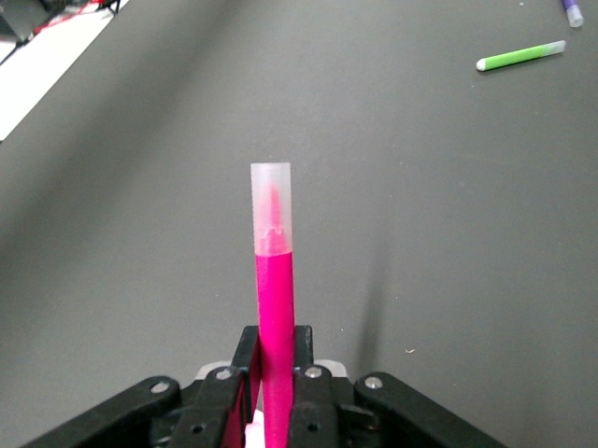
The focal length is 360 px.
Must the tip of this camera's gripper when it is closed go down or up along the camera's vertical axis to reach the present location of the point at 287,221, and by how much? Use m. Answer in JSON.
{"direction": "up", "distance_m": 0.065}

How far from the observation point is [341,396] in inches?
4.50

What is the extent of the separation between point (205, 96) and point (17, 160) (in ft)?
0.84

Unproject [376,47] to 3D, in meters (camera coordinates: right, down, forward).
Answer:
(0.113, -0.275, 0.547)

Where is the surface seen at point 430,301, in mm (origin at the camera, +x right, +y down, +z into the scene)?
(122, 69, 342)

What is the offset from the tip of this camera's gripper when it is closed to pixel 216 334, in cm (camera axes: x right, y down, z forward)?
(-6.9, 3.7, 17.1)

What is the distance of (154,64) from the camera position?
555 mm

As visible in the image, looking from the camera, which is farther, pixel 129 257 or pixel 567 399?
pixel 129 257

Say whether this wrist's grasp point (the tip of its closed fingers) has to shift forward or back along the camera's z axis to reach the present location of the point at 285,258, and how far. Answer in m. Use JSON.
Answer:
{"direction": "back", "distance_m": 0.019}

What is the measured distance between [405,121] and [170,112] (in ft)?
1.04

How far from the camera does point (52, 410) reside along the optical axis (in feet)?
1.01

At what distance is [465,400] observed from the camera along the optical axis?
0.30 m

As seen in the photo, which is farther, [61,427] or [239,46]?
[239,46]

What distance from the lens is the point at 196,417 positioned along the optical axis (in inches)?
3.60

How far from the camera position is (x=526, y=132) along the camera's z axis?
1.457 feet

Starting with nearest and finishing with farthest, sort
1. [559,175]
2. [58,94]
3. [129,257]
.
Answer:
[129,257]
[559,175]
[58,94]

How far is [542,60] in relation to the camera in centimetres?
51.2

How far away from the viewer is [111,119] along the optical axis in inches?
19.59

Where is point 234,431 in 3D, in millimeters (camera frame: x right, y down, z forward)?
(-20, 60, 105)

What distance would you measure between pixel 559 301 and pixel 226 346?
31.2cm

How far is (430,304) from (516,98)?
1.059ft

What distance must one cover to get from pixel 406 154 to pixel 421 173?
3.2 centimetres

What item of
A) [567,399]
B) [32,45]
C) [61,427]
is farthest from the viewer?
[32,45]

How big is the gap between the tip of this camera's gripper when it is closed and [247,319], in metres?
0.18

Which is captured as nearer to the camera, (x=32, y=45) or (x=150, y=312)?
(x=150, y=312)

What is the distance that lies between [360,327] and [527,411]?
5.80 inches

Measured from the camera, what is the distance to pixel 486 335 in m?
0.32
